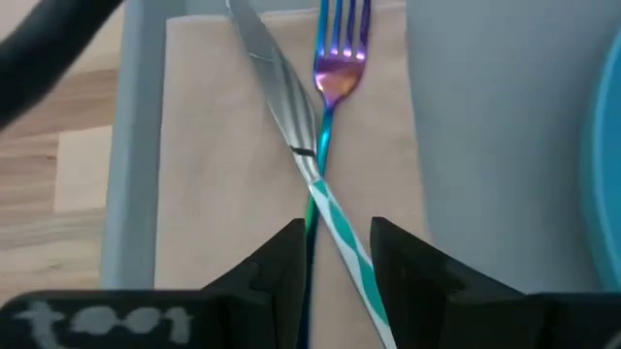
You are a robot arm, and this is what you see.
Tell me the distance from the camera to the knife at pixel (277, 72). Give it in millimetres.
=> In this image, the depth of the knife at pixel (277, 72) is roughly 148 millimeters.
Tell me the distance from the camera to point (127, 196). Give it in millimetres.
=> In this image, the depth of point (127, 196) is roughly 137 millimeters.
Tell me the distance from the camera to the fork at pixel (339, 48). Give it in millimetres.
=> In this image, the depth of the fork at pixel (339, 48) is roughly 152 millimeters.
Tell me the distance from the camera to the beige napkin at pixel (223, 194). Give it in millimetres.
=> In this image, the depth of the beige napkin at pixel (223, 194) is roughly 145 millimeters.
Tell me the distance from the camera to point (389, 105). Give it in millimetres.
=> In this image, the depth of point (389, 105) is roughly 147 millimeters.
